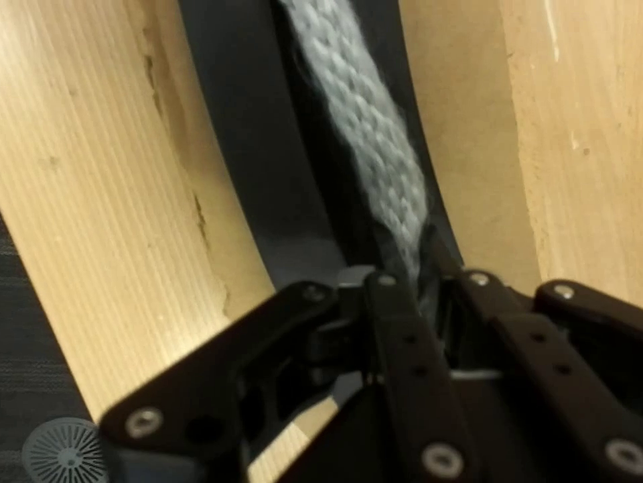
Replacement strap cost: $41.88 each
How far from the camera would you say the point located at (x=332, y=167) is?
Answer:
16.5 cm
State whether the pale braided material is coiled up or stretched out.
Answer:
It is stretched out lengthwise rather than coiled.
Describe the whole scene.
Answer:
A black gripper reaches in from the bottom of the view toward a pale braided strap or rope lying along a dark, curved black object. Beneath them is a light wooden surface with a browner band and some dark marks. At the lower left, past the wood's edge, there is a dark area with a round grey slotted disc.
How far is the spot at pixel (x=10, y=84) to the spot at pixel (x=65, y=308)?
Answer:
10.7 cm
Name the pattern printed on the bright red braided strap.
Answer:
The braided strap is grey-white, not red.
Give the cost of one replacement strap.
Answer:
$41.88
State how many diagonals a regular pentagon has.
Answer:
Five diagonals
